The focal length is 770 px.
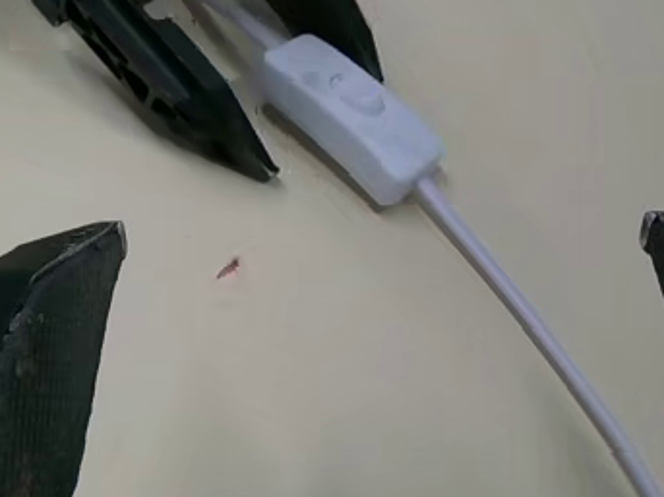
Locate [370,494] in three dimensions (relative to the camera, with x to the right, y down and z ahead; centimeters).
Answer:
(0.8, 5.4, 17.6)

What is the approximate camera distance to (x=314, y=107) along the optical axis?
0.704 feet

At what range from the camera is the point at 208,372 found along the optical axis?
0.187 meters

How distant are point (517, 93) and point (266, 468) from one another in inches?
5.82

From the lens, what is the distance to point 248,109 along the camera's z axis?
0.233m

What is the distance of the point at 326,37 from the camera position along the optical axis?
234mm

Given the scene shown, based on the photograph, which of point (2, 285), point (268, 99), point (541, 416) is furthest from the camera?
point (268, 99)

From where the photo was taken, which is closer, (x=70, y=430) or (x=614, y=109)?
(x=70, y=430)

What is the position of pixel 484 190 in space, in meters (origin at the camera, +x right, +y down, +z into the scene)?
(0.045, -0.018, 0.229)

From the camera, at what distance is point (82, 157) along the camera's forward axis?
8.43 inches

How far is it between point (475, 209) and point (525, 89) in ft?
0.183

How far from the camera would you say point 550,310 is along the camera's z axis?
0.209 m

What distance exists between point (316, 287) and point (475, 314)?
1.67 inches

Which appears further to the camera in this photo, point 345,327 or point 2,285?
point 345,327

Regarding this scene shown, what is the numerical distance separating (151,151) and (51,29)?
0.060 metres

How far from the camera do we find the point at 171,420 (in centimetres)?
17.8

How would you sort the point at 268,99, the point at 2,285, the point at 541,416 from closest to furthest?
1. the point at 2,285
2. the point at 541,416
3. the point at 268,99

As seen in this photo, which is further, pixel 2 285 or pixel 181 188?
pixel 181 188

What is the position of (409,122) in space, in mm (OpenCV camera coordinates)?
(22, -36, 217)

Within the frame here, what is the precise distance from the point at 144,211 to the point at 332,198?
0.053 meters

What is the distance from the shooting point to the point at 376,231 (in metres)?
0.216

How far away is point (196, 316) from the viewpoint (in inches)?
7.68

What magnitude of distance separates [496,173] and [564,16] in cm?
8.6
